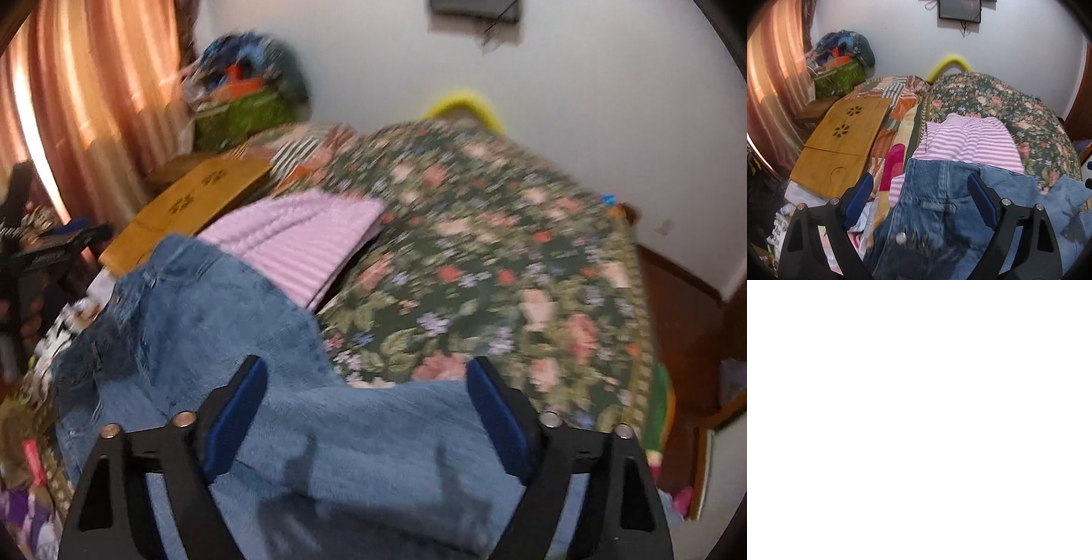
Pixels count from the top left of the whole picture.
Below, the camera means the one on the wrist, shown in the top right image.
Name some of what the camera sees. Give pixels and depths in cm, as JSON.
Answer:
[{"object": "wooden lap tray", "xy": [842, 142], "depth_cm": 42.6}, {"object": "folded pink-and-white striped garment", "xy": [971, 138], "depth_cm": 30.7}, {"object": "green bag", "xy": [839, 79], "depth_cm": 98.8}, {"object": "pink sock", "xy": [893, 164], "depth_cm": 32.9}]

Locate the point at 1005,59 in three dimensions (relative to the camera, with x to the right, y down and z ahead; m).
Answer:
(0.937, -0.870, 1.023)

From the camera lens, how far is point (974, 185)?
9.6cm

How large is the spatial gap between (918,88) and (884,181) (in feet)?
2.161

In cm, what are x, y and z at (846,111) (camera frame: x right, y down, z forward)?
(-35.9, -13.5, 56.2)

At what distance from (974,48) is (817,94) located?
1.733m

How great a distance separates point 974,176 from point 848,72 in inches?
53.91

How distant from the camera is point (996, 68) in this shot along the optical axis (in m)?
1.137

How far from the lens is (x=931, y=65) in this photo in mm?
1254

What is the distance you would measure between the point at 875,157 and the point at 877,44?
4.323 feet

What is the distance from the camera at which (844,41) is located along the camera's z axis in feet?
2.797

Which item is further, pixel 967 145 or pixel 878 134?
pixel 878 134

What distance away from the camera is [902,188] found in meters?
0.207

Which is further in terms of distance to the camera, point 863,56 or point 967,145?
point 863,56

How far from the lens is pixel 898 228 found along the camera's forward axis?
150 mm

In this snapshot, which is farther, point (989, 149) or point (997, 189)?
point (989, 149)

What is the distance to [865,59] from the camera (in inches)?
44.85

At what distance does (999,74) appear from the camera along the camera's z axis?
3.856ft
